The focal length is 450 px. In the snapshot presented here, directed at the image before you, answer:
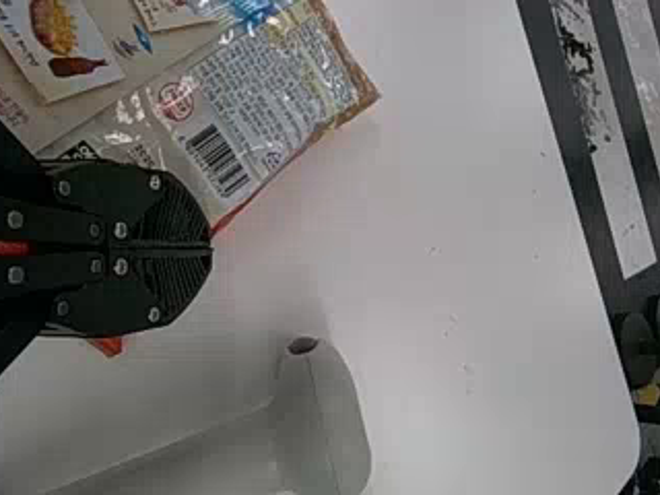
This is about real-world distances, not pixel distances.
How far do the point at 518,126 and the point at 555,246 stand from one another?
116mm

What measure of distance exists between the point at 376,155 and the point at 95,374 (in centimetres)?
20.8

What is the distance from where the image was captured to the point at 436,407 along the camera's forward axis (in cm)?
30.0

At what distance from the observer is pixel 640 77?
8.169 feet

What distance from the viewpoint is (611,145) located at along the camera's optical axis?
7.058 feet

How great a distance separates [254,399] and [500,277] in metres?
0.222

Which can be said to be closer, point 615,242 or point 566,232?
point 566,232

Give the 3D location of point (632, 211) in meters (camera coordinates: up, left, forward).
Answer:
(0.181, -1.511, 2.158)

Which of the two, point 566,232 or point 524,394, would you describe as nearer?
point 524,394

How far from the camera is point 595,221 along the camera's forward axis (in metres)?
1.941

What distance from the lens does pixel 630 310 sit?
6.539ft

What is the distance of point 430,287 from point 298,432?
0.173m

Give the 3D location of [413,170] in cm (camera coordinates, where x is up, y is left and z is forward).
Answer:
(5.6, -6.1, 32.4)

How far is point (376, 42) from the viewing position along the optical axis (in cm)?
32.4

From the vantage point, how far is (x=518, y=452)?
1.106 feet

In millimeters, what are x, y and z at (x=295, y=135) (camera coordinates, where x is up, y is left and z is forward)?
(57, 17, 228)

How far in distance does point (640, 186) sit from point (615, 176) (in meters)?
0.267

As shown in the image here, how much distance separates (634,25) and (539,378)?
3.090m

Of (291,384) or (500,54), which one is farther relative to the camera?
(500,54)

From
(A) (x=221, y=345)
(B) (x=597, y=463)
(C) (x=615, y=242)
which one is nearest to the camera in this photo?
(A) (x=221, y=345)

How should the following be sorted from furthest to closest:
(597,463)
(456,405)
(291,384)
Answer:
1. (597,463)
2. (456,405)
3. (291,384)

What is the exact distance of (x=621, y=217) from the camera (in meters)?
2.093

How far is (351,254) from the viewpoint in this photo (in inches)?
11.10
